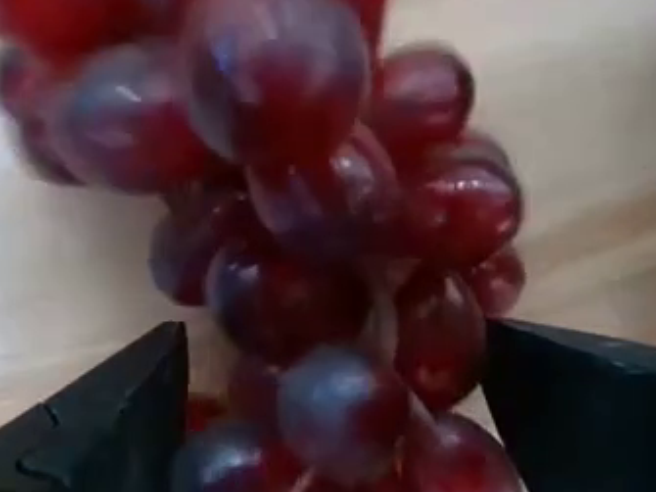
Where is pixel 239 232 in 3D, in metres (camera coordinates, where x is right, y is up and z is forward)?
(-0.013, 0.002, 0.088)

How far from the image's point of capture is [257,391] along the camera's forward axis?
8.9 cm

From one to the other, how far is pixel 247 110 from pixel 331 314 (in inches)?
1.22

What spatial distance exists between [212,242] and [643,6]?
0.099 meters

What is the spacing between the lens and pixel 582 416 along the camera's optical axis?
0.080 meters

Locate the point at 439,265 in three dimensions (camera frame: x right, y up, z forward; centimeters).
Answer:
(1.6, -0.3, 9.5)

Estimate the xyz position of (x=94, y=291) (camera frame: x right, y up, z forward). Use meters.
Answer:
(-0.048, -0.009, 0.126)

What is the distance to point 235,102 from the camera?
0.226 feet

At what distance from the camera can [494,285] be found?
108 mm

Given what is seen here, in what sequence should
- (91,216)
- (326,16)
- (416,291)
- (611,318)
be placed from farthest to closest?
1. (611,318)
2. (91,216)
3. (416,291)
4. (326,16)

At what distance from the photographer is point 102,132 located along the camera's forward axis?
3.08 inches

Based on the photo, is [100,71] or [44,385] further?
[44,385]

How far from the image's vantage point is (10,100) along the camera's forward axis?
0.095 meters

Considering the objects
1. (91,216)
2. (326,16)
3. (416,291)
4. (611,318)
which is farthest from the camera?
(611,318)

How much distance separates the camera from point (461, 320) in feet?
0.313

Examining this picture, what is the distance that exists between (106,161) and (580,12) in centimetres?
9.7

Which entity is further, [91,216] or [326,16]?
[91,216]

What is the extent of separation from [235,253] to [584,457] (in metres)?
0.051

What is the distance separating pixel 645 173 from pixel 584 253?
21 millimetres

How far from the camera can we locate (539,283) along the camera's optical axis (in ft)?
0.459

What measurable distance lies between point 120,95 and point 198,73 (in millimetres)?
14

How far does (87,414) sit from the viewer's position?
6.8 centimetres

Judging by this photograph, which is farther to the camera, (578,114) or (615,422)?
(578,114)
